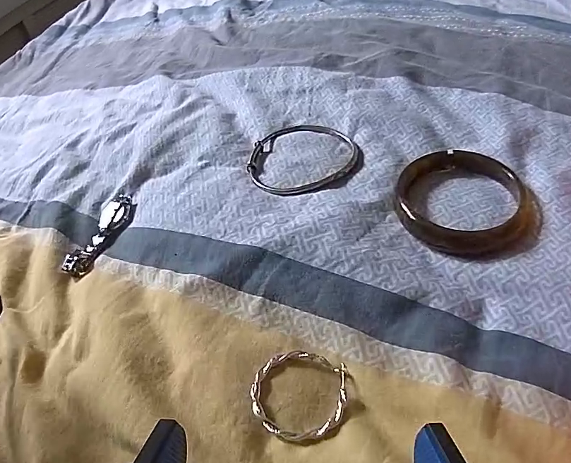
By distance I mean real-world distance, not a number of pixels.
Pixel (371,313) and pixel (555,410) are 9.0 centimeters apart.
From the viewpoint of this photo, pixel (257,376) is 17.4 centimeters away.
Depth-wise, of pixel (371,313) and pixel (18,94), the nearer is pixel (371,313).
